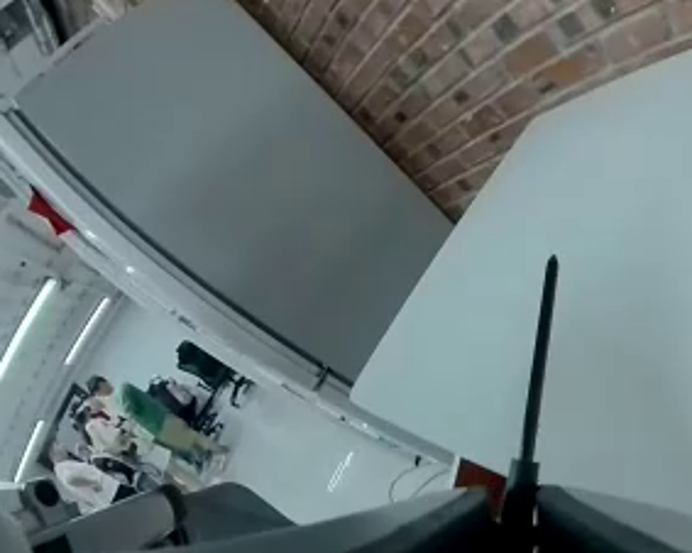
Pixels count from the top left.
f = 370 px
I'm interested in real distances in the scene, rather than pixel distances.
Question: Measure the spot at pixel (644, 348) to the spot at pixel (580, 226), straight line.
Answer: 16.5 cm

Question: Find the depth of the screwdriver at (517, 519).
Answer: 8.7 cm

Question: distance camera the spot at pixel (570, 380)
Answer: 20.1 cm

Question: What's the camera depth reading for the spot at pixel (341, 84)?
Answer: 92.7 cm

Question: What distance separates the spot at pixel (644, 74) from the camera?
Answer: 38.9 cm

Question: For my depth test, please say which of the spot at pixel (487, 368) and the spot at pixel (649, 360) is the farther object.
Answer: The spot at pixel (487, 368)

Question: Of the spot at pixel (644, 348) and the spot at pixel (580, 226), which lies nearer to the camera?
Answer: The spot at pixel (644, 348)

